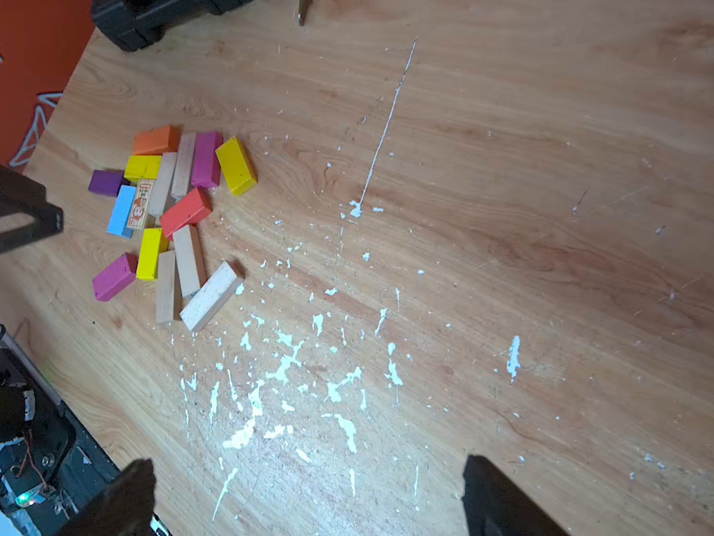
Would moving the gripper ahead by 0.1 m carry its fingertips past the magenta block at <115, 277>? (Y/N) -> N
Which direction, right or left, takes the gripper closer to the magenta block at <115, 277>? -> Left
What lateral direction in this image must the red block at <191, 208> travel to become aligned with the gripper? -> Right
